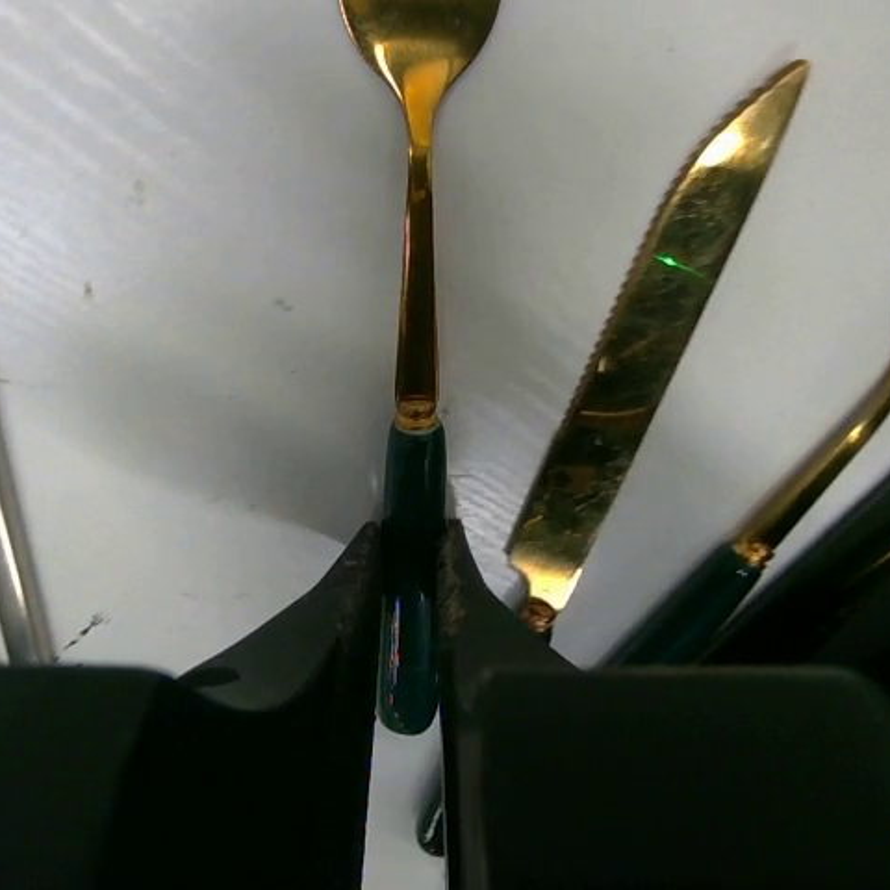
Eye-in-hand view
Physically, the knife at pixel [705, 208] is about 10.4 cm in length.
The knife at pixel [705, 208] and the spoon at pixel [421, 45] sit about 5.4 cm from each other.
